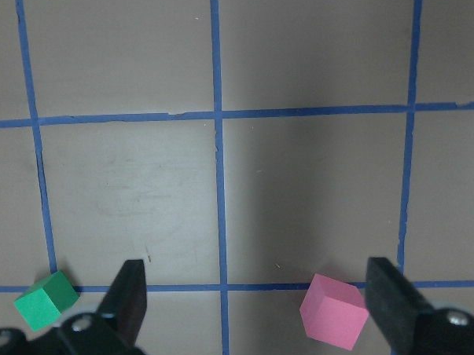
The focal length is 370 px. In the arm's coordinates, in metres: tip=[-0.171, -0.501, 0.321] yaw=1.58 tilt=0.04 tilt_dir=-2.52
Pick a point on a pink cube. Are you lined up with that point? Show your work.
Pink cube: pixel (333, 310)
Spot straight below the gripper: (248, 162)
Error right in the image ≈ 0.100 m
Error up in the image ≈ -0.175 m
Image right, in the arm's axes = (cos(yaw), sin(yaw)) = (cos(1.58), sin(1.58)) = (-0.009, 1.000)
Image up, in the arm's axes = (-sin(yaw), cos(yaw)) = (-1.000, -0.009)
Move = error right × image right + error up × image up = 0.100 × (-0.009, 1.000) + (-0.175) × (-1.000, -0.009) = (0.174, 0.102) m
Target = tip + move = (-0.171, -0.501) + (0.174, 0.102) = (0.003, -0.399) m
Distance to move = √(0.174² + 0.102²) = 0.202 m
Lined up (within 0.02 m)? 0.202 ≥ 0.02, so no
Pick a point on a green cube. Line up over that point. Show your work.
Green cube: pixel (42, 304)
Spot straight below the gripper: (248, 162)
Error right in the image ≈ -0.266 m
Error up in the image ≈ -0.174 m
Image right, in the arm's axes = (cos(yaw), sin(yaw)) = (cos(1.58), sin(1.58)) = (-0.009, 1.000)
Image up, in the arm's axes = (-sin(yaw), cos(yaw)) = (-1.000, -0.009)
Move = error right × image right + error up × image up = -0.266 × (-0.009, 1.000) + (-0.174) × (-1.000, -0.009) = (0.176, -0.264) m
Target = tip + move = (-0.171, -0.501) + (0.176, -0.264) = (0.005, -0.765) m
Distance to move = √(0.176² + (-0.264)²) = 0.317 m
Lined up to begin with (within 0.02 m)? 0.317 ≥ 0.02, so no
